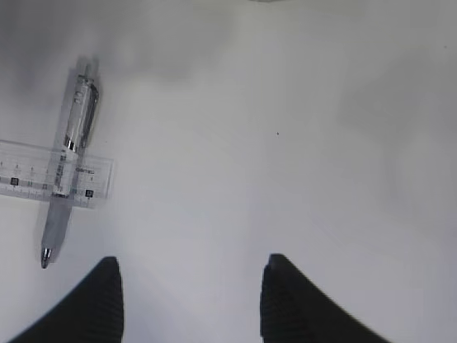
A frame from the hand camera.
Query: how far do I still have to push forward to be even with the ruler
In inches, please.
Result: 6.4 in
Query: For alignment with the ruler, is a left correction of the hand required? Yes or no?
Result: Yes
